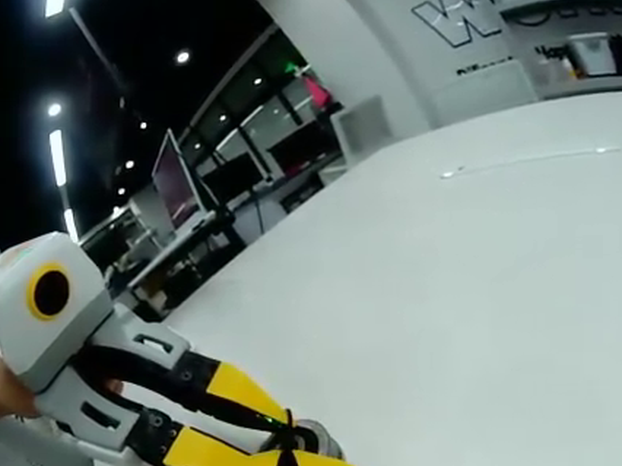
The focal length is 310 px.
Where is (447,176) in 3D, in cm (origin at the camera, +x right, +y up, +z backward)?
(20.9, 9.5, -44.1)

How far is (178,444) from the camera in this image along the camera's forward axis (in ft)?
0.322

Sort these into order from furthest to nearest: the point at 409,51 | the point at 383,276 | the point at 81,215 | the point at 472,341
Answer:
1. the point at 81,215
2. the point at 409,51
3. the point at 383,276
4. the point at 472,341

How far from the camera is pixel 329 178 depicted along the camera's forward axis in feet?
6.823

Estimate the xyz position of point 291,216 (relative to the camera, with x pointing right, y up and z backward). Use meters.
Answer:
(-0.049, 0.040, -0.771)

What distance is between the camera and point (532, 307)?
0.141m

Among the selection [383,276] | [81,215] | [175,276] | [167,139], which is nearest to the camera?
[383,276]

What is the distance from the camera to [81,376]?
119mm

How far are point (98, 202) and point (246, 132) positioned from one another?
246.5 centimetres

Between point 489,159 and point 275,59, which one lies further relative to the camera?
point 275,59

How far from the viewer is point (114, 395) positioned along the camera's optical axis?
118 millimetres

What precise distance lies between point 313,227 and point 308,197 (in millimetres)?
1693

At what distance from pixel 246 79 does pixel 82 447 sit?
13.056 ft

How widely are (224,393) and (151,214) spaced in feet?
15.718

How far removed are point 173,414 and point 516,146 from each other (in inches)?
23.19

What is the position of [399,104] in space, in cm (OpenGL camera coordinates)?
(64.4, 96.4, -206.9)

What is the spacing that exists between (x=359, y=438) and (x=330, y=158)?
7.190ft

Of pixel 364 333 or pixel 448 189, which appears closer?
pixel 364 333

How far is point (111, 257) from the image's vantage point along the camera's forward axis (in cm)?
294.5

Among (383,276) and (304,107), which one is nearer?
(383,276)

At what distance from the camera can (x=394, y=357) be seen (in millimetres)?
168

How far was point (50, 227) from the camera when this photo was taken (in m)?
3.241

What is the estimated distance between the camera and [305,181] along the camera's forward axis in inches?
86.40
